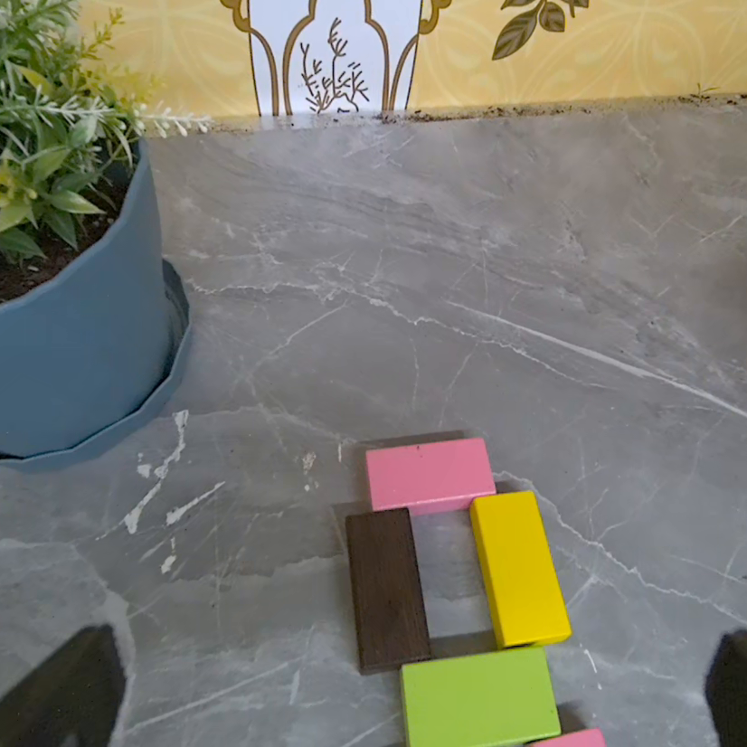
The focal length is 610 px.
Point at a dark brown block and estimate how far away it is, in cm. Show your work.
Position in the image: (383, 586)
Endpoints: (351, 594), (421, 585)
Apparent span = sqrt((421 - 351)^2 + (594 - 585)^2) = 71 px
Physical span: about 3.0 cm
Depth = focal length * physical span / apparent span = 610 * 3.0 / 71 = 25.8 cm
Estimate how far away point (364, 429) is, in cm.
31.7
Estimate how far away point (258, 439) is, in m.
0.308
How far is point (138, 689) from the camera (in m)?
0.242
